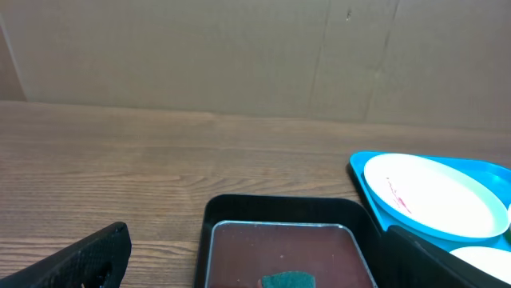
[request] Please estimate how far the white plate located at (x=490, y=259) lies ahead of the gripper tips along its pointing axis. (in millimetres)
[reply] 129
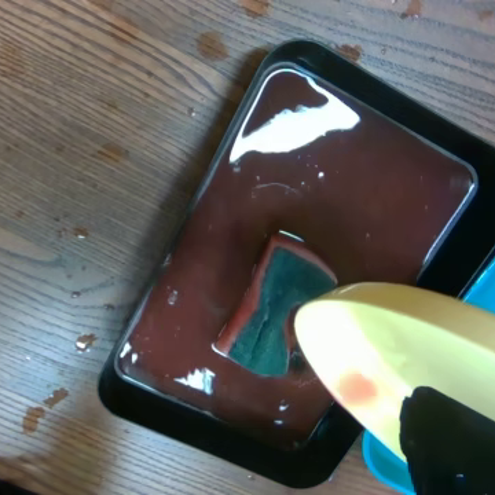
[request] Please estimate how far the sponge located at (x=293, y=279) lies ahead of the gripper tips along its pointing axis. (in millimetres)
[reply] 195
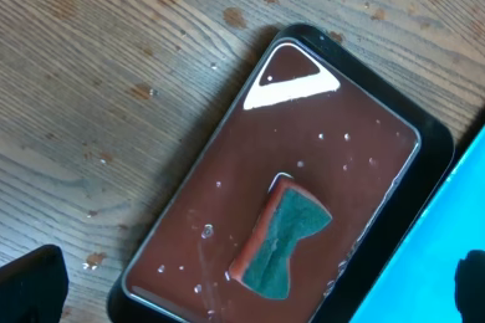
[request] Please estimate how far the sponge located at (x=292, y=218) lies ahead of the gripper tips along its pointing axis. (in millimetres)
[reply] 206
